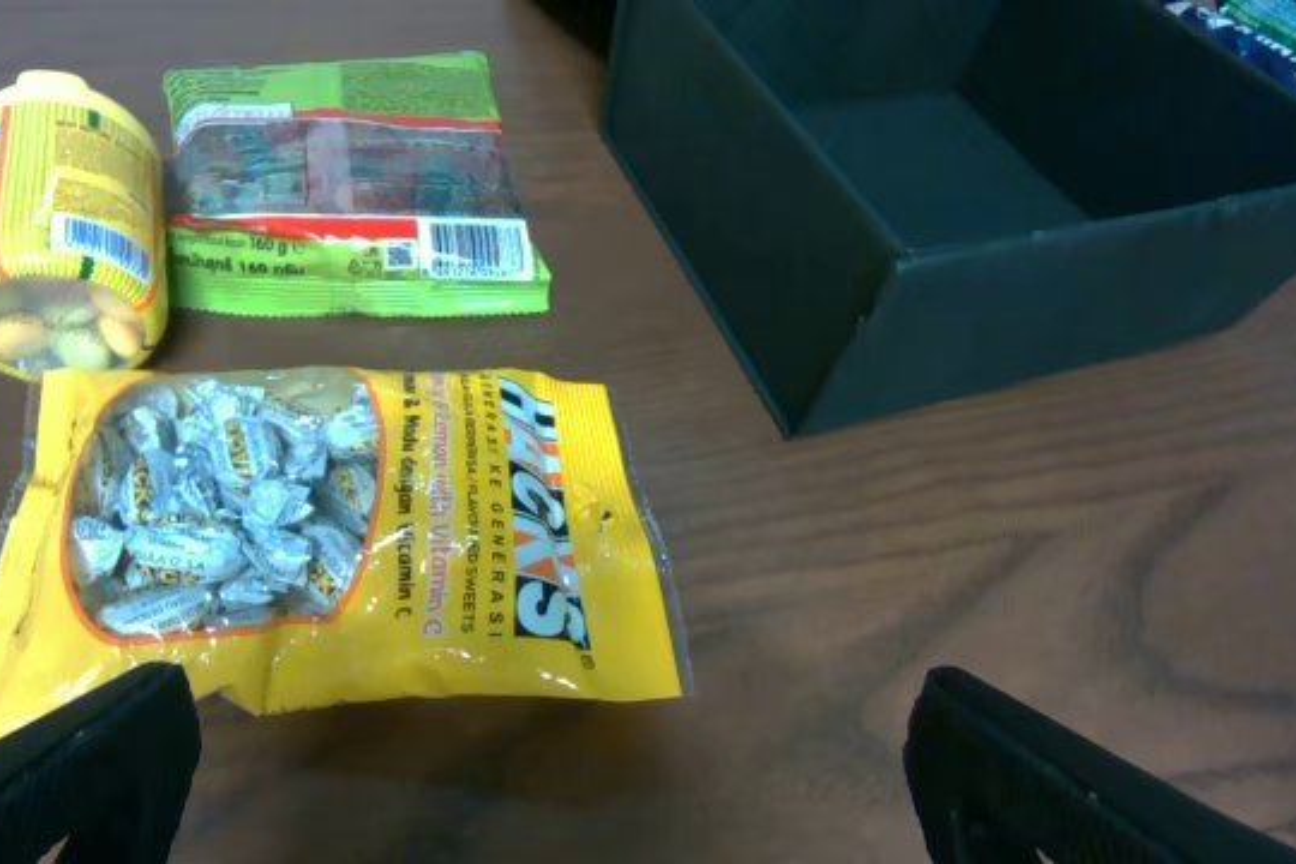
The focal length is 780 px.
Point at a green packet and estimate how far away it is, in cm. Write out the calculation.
Position in the image: (344, 214)
Edges: (176, 191), (512, 183)
Apparent size = sqrt((512 - 176)^2 + (191 - 183)^2) = 336 px
Physical size: about 12.0 cm
Depth = focal length * physical size / apparent size = 780 * 12.0 / 336 = 27.9 cm
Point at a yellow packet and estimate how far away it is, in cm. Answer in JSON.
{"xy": [339, 536], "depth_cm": 19.7}
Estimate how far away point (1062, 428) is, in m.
0.278
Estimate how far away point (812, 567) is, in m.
0.235
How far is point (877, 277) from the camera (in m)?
0.204
